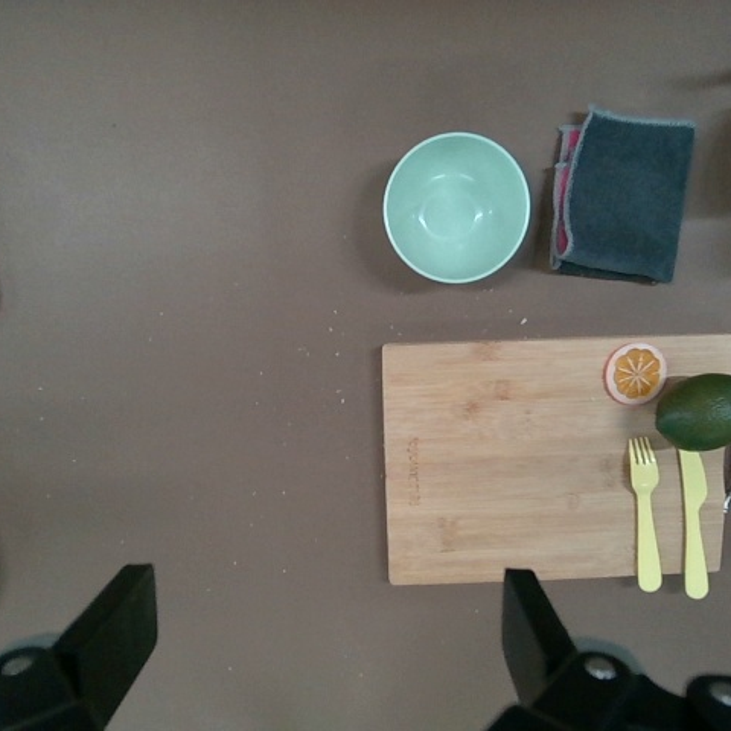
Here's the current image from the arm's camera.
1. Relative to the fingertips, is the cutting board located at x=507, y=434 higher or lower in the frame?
Higher.
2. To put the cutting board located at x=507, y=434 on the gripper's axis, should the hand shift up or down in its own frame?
Down.
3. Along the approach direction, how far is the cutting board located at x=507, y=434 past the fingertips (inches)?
15.1 in.
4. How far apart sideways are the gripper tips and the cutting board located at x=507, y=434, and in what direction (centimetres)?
Right: 14.0 cm.
